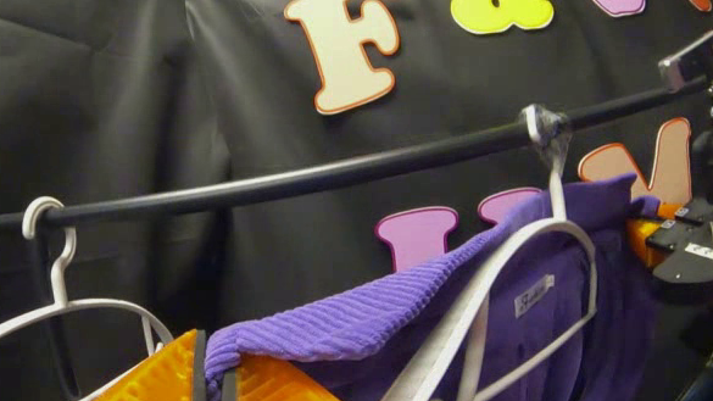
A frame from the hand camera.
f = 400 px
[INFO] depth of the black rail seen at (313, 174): 9.2 in
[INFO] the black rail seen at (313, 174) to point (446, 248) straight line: 20.9 in
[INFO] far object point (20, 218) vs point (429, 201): point (429, 201)
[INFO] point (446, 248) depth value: 28.0 in
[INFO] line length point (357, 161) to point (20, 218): 9.4 in
